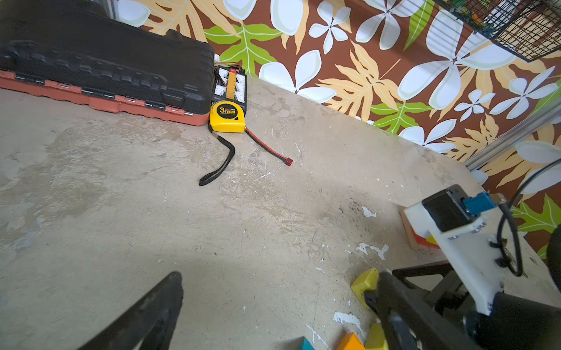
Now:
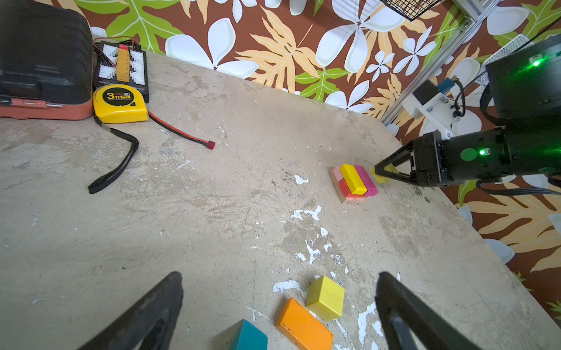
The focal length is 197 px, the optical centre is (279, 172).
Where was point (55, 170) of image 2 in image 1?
[179, 162]
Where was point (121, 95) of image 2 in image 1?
[229, 110]
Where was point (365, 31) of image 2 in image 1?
[460, 68]
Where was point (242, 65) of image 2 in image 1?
[321, 91]
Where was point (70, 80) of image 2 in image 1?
[202, 97]
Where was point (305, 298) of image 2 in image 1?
[364, 338]
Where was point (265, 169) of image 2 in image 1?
[334, 194]
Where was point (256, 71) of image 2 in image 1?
[333, 97]
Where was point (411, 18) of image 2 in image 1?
[529, 59]
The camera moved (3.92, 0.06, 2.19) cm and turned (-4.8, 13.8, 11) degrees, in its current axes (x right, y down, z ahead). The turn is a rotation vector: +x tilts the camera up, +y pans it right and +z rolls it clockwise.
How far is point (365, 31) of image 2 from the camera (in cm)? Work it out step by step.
In image 1: (460, 68)
Lens distortion: small, but non-square pixels can throw off triangulation
Estimated depth ≈ 57.5 cm
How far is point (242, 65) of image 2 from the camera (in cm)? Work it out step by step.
In image 1: (321, 91)
Lens distortion: small, but non-square pixels can throw off triangulation
Estimated depth ≈ 54.5 cm
